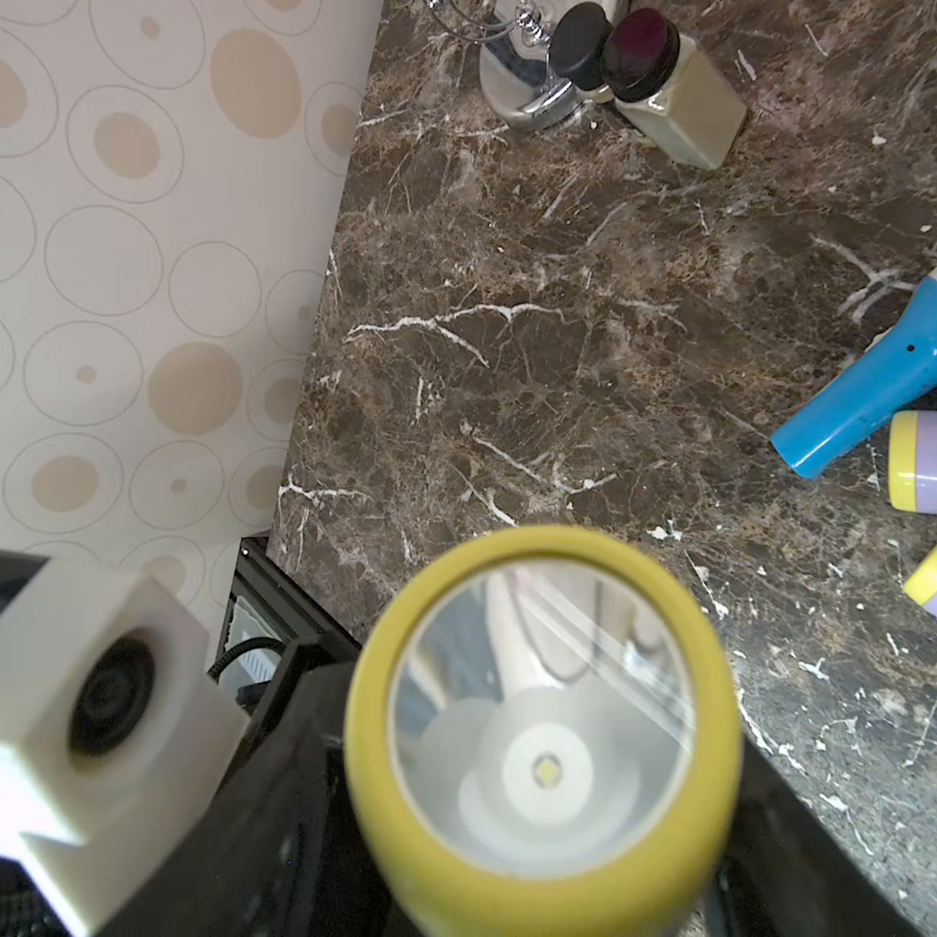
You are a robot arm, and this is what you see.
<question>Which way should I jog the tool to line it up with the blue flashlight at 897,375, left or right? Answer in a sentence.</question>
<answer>The lateral correction needed for the blue flashlight at 897,375 is to the right.</answer>
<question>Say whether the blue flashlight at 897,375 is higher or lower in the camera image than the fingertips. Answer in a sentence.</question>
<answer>In the camera image, the blue flashlight at 897,375 appears higher than the fingertips.</answer>
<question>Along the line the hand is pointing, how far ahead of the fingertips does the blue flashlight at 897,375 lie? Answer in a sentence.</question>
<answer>Moving straight along its axis, the tool tip reaches the level of the blue flashlight at 897,375 after 199 millimeters.</answer>
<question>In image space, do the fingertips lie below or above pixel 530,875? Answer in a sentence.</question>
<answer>In the image, the fingertips are above pixel 530,875.</answer>
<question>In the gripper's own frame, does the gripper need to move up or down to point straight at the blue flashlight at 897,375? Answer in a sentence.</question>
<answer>For pointing at the blue flashlight at 897,375, the required vertical shift in the gripper's own frame is down.</answer>
